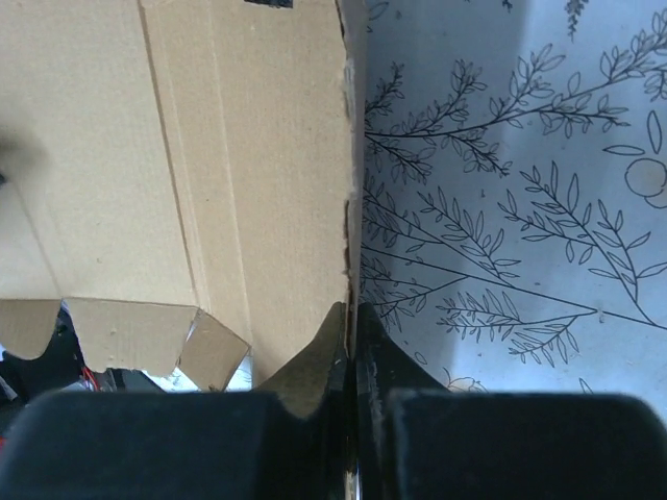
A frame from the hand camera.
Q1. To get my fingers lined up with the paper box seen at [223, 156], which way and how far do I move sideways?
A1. Left 50 millimetres.

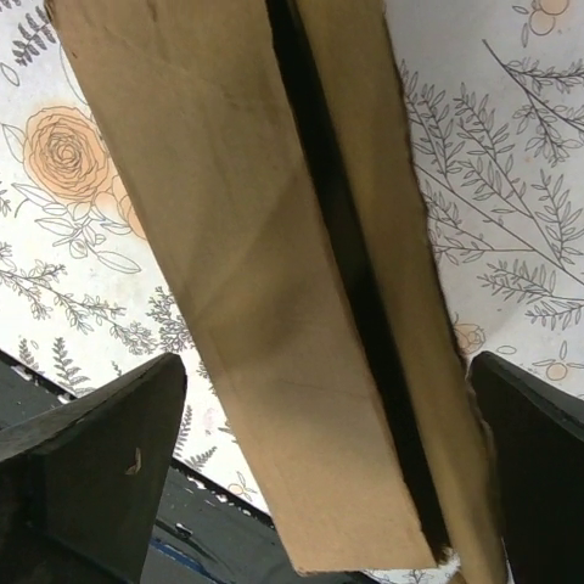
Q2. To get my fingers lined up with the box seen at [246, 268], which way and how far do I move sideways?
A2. Left 18 millimetres.

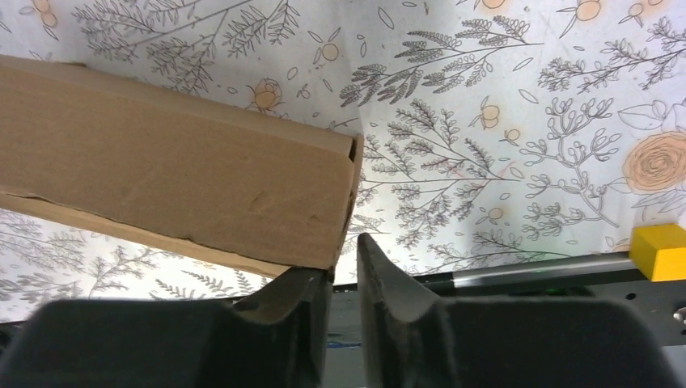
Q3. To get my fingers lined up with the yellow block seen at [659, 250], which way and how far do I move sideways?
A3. Right 190 millimetres.

